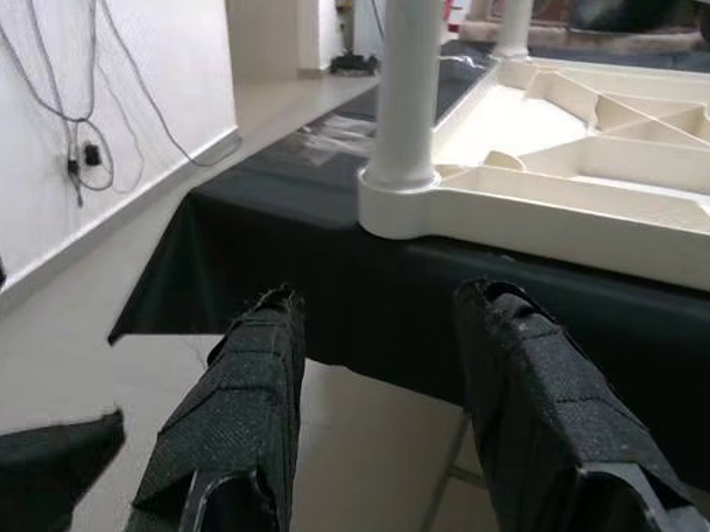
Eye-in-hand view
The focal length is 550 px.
Operator: Check whether the distance from the camera to point <426, 182> is below 17 centimetres. Answer yes or no.
Robot: No
Operator: Check whether the distance from the camera to point <361, 205> is below 20 centimetres. Answer yes or no.
Robot: No
Operator: Check whether the distance from the camera to point <266, 325> is below 4 centimetres. Answer yes or no.
Robot: No
Operator: Check whether the distance from the camera to point <421, 137> is below 16 centimetres. Answer yes or no.
Robot: No
Operator: Check whether the distance from the camera to point <590, 386> is below 13 centimetres. Answer yes or no.
Robot: Yes
Operator: Check whether the distance from the camera to point <186, 224> is below 20 centimetres. Answer yes or no.
Robot: No
Operator: What is the true 3D distance from point <266, 325> to point <186, 224>?
Robot: Approximately 32.6 centimetres
